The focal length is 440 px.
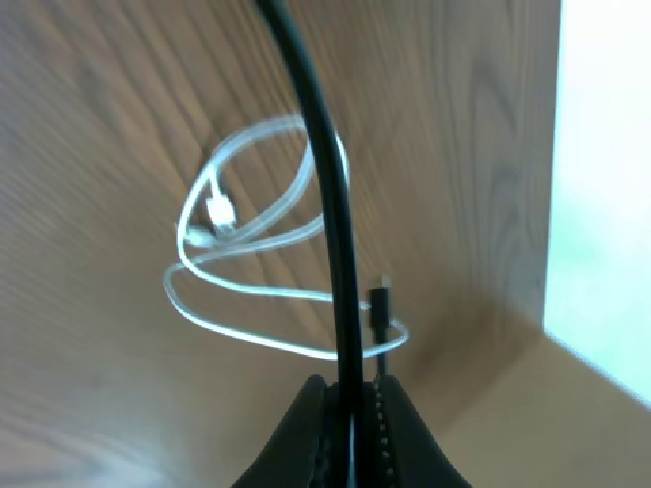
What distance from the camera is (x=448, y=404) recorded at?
0.762m

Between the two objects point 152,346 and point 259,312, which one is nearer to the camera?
point 152,346

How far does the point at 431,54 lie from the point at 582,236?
382mm

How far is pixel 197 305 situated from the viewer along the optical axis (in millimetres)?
314

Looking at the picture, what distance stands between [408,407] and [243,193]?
228mm

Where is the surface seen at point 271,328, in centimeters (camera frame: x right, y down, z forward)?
(-4.4, 7.1, 37.4)

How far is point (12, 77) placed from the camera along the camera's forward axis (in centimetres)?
19.0

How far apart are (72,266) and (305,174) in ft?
0.491

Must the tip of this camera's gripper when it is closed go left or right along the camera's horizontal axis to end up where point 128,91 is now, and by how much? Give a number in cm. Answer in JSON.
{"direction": "left", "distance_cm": 10.0}

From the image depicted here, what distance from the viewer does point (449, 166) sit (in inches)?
15.52

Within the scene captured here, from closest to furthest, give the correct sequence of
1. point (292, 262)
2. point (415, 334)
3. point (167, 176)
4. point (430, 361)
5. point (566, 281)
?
point (167, 176) < point (292, 262) < point (415, 334) < point (430, 361) < point (566, 281)

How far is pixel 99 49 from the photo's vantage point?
0.202 m

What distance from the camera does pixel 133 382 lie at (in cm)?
31.9

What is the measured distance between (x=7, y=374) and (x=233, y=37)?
228 millimetres

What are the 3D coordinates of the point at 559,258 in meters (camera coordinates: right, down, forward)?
(0.351, 0.021, 0.638)

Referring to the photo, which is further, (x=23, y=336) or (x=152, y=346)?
(x=152, y=346)

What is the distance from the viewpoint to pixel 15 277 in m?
0.235

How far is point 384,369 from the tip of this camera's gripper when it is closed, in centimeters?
46.0

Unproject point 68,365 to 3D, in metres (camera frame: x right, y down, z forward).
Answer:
(-0.159, 0.075, 0.281)

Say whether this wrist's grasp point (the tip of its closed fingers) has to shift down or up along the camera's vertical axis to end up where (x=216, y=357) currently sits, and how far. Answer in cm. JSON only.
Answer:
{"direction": "down", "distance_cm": 5.6}

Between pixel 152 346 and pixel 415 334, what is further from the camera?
pixel 415 334

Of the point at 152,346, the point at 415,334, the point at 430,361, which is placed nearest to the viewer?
the point at 152,346

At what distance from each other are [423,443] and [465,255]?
46.2cm

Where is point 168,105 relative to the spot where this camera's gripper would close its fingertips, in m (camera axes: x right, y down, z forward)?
(-0.085, -0.105, 0.136)

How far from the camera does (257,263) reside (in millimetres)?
325

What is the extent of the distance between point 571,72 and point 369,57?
243mm

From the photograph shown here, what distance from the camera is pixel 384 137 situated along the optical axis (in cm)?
32.9
